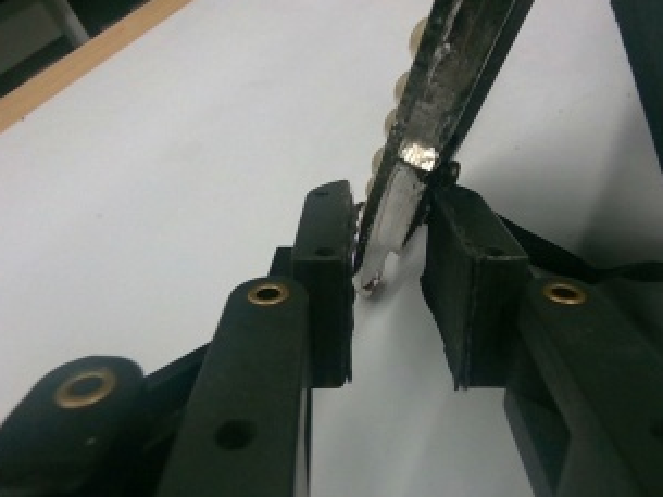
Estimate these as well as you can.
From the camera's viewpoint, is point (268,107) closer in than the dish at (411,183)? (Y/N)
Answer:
N
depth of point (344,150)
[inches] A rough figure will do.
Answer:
9
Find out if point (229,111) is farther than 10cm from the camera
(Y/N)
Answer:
Y
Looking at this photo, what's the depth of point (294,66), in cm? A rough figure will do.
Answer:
29
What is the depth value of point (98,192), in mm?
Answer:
245
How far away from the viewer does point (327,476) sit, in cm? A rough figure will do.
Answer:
13
